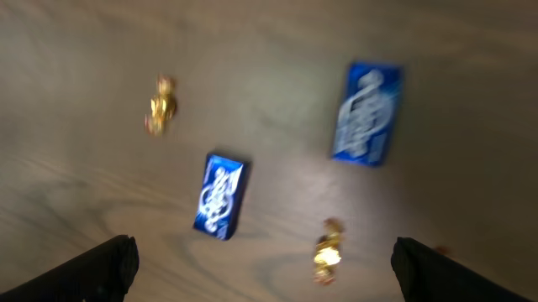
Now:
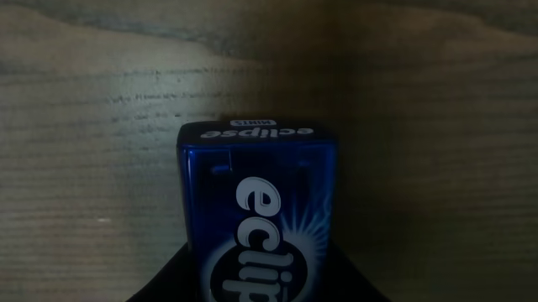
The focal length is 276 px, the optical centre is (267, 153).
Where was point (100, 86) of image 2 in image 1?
[313, 53]
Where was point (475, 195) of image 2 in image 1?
[467, 131]
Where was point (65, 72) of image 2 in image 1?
[303, 46]
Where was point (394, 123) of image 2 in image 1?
[432, 89]
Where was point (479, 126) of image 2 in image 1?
[474, 97]
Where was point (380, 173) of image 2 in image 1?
[421, 110]
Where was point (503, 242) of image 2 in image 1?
[479, 159]
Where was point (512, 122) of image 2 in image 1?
[491, 98]
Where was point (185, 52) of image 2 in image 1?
[350, 45]
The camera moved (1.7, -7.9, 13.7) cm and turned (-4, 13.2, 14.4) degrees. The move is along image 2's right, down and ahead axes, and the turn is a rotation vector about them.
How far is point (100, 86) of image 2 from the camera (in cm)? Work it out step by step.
In image 1: (313, 53)
Lens distortion: small
Corrected for the turn = (313, 53) rotated by (4, -13.2, -14.4) degrees = (221, 30)
Disparity in x = 221 - 100 = 121 px
Pixels from centre = 221 - 267 = -46 px
Depth = (focal length * move right - pixels from centre * move ahead) / disparity = (276 * 1.7 - (-46) * 13.7) / 121 = (469.2 - (-630.2)) / 121 = 1099.4 / 121 = 9.1 cm
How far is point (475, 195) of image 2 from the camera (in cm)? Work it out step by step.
In image 1: (467, 131)
Lens distortion: small
Corrected for the turn = (467, 131) rotated by (4, -13.2, -14.4) degrees = (373, 79)
Disparity in y = 79 - 195 = -116 px
Pixels from centre = 79 - 153 = -74 px
Depth = (focal length * move down - pixels from centre * move ahead) / disparity = (276 * (-7.9) - (-74) * 13.7) / (-116) = (-2180.4 - (-1013.8)) / (-116) = -1166.6 / (-116) = 10.1 cm
